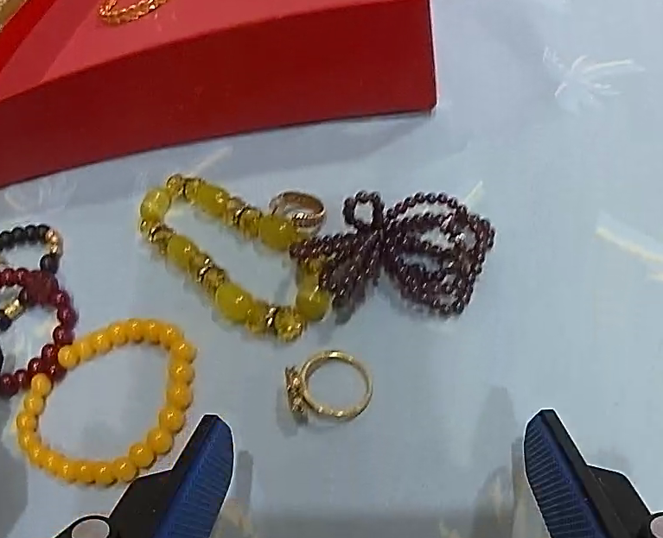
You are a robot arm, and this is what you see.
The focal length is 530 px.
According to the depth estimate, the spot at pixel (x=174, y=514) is 8cm from the camera.
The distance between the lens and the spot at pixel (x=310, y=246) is 17cm.
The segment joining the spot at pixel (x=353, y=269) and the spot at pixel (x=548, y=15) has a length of 17cm.
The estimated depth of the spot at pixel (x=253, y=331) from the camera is 16cm.
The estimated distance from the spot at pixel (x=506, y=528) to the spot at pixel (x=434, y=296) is 7cm.
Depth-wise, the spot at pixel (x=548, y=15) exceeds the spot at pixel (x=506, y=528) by 11cm.
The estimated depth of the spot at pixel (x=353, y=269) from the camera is 16cm.
